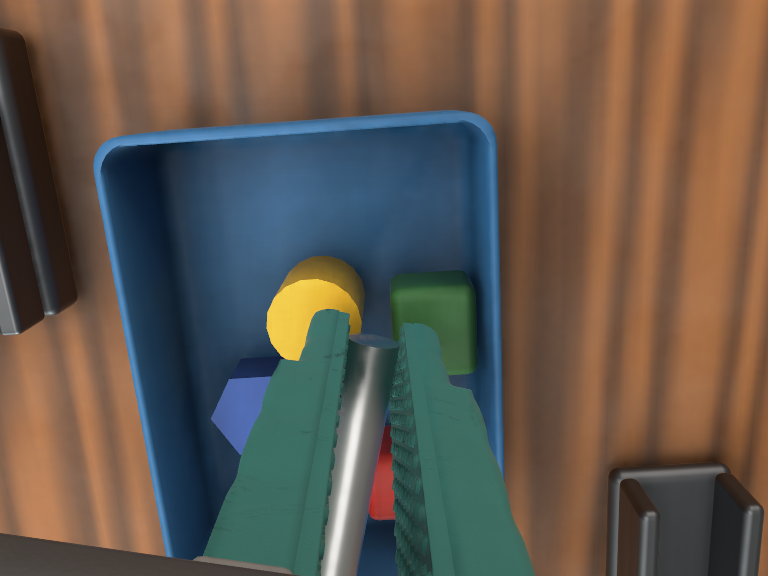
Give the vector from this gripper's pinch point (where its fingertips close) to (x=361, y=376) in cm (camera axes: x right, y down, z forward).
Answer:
(-0.2, 0.6, -1.5)

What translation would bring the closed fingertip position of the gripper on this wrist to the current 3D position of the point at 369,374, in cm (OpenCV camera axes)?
(0.0, 0.5, -1.6)

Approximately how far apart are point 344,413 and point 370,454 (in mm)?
15

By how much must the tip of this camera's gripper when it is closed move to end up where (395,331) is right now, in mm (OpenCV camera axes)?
(8, -5, 22)

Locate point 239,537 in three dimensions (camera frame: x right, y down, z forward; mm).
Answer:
(-21, 36, 94)

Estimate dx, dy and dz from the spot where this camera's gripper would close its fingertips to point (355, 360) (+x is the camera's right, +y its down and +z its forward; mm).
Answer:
(-4, 1, -15)

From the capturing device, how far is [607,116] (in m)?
0.237

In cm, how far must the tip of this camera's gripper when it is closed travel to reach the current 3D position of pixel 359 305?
2.2

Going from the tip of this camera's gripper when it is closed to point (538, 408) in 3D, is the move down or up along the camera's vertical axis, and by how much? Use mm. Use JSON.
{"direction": "down", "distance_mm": 29}

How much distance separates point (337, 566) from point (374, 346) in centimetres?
7.0

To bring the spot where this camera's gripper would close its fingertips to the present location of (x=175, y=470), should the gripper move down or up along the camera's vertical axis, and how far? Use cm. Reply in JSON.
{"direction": "down", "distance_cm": 4.6}

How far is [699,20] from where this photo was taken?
0.228 metres

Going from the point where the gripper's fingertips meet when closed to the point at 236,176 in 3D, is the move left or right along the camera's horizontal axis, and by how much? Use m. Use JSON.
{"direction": "left", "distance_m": 0.050}

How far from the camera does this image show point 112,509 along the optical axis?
283 millimetres

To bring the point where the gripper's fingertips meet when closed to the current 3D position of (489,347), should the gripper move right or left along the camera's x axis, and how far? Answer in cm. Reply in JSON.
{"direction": "right", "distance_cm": 3.9}

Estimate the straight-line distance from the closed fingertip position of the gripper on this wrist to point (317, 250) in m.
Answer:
0.057

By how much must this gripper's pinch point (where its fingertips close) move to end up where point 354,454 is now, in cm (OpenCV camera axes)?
(-0.4, 2.9, -1.2)

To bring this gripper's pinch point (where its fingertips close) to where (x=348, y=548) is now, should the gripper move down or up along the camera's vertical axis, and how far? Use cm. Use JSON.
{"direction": "down", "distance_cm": 6.0}

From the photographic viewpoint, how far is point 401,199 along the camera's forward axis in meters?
0.243
